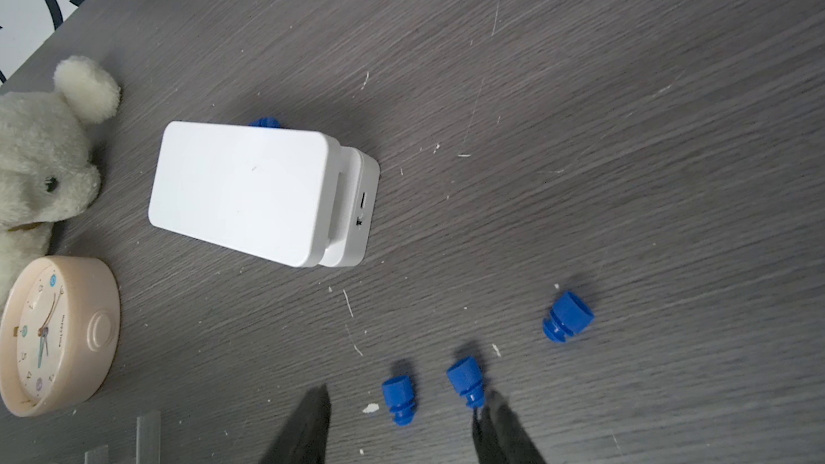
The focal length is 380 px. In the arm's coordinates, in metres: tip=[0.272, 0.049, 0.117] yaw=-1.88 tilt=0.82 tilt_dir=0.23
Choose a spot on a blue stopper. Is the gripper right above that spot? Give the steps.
Blue stopper: at (570, 315)
Where the gripper would land: (523, 344)
Offset right in the image ≈ 0.025 m
Offset up in the image ≈ 0.014 m
Image right, in the arm's axes = (cos(yaw), sin(yaw)) = (cos(-1.88), sin(-1.88)) = (-0.304, -0.953)
Image up, in the arm's axes = (-sin(yaw), cos(yaw)) = (0.953, -0.304)
Move = offset right × image right + offset up × image up = 0.025 × (-0.304, -0.953) + 0.014 × (0.953, -0.304) = (0.006, -0.028) m
New position = tip + move = (0.272, 0.049) + (0.006, -0.028) = (0.278, 0.021) m
Length of the move = √(0.006² + (-0.028)²) = 0.029 m
Lined up (within 0.02 m)? 0.029 ≥ 0.02, so no
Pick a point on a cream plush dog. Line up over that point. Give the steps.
Cream plush dog: at (13, 179)
Where the gripper would land: (523, 344)
Offset right in the image ≈ -0.386 m
Offset up in the image ≈ 0.101 m
Image right, in the arm's axes = (cos(yaw), sin(yaw)) = (cos(-1.88), sin(-1.88)) = (-0.304, -0.953)
Image up, in the arm's axes = (-sin(yaw), cos(yaw)) = (0.953, -0.304)
Move = offset right × image right + offset up × image up = -0.386 × (-0.304, -0.953) + 0.101 × (0.953, -0.304) = (0.214, 0.337) m
New position = tip + move = (0.272, 0.049) + (0.214, 0.337) = (0.486, 0.386) m
Length of the move = √(0.214² + 0.337²) = 0.399 m
Lined up already (within 0.02 m)? 0.399 ≥ 0.02, so no
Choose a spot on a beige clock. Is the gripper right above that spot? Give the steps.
Beige clock: at (62, 310)
Where the gripper would land: (523, 344)
Offset right in the image ≈ -0.369 m
Offset up in the image ≈ 0.002 m
Image right, in the arm's axes = (cos(yaw), sin(yaw)) = (cos(-1.88), sin(-1.88)) = (-0.304, -0.953)
Image up, in the arm's axes = (-sin(yaw), cos(yaw)) = (0.953, -0.304)
Move = offset right × image right + offset up × image up = -0.369 × (-0.304, -0.953) + 0.002 × (0.953, -0.304) = (0.114, 0.351) m
New position = tip + move = (0.272, 0.049) + (0.114, 0.351) = (0.386, 0.400) m
Length of the move = √(0.114² + 0.351²) = 0.369 m
Lined up (within 0.02 m)? 0.369 ≥ 0.02, so no
